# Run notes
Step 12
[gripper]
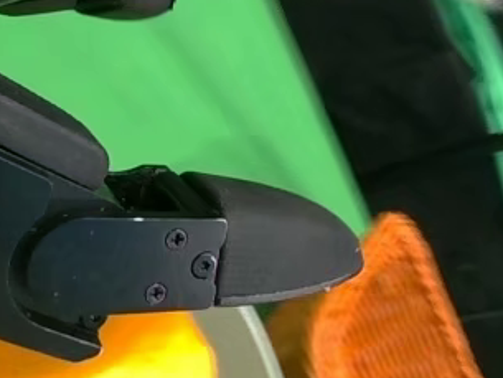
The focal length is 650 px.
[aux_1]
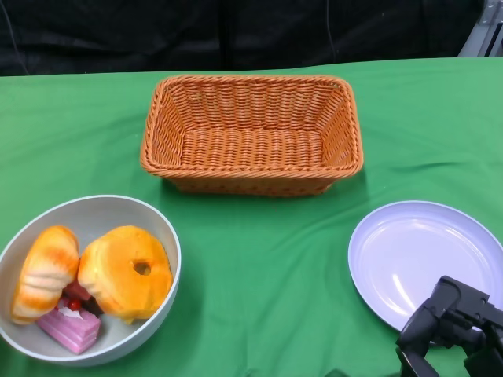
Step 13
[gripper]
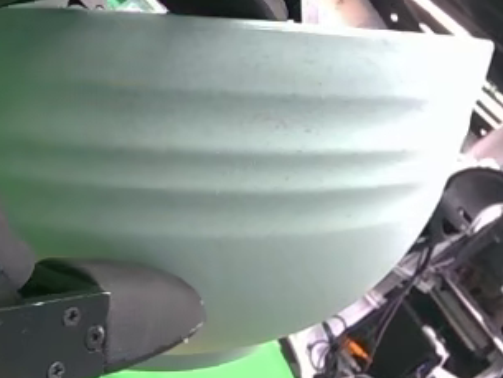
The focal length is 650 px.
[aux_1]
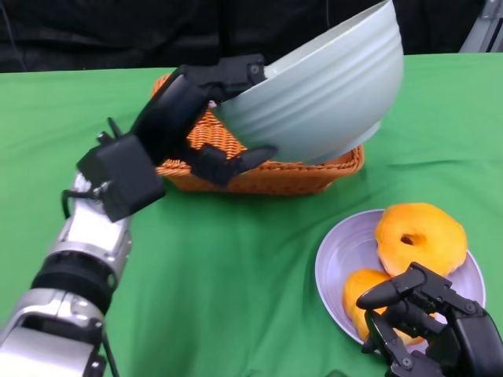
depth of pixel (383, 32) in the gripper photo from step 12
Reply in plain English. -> Somewhere near 0.831 metres.
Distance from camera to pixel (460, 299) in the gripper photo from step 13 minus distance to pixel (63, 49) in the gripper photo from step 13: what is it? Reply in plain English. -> Close to 3.273 metres.
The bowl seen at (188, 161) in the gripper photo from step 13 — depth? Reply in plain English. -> About 0.136 metres from the camera.
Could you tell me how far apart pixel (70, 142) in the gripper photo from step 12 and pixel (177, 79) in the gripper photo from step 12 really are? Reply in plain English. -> My estimate is 0.352 metres.
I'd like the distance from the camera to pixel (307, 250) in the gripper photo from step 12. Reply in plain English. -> 0.109 metres.
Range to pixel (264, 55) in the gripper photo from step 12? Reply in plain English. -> It's roughly 0.538 metres from the lens.
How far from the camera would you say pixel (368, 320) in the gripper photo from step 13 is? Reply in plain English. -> Depth: 2.939 metres.
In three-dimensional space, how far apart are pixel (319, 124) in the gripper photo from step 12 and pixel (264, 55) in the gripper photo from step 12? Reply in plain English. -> Roughly 0.084 metres.
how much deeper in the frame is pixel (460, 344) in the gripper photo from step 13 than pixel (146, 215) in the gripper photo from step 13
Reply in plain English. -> 3.278 metres.
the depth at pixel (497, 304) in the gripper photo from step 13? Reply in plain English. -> Roughly 3.449 metres from the viewpoint.
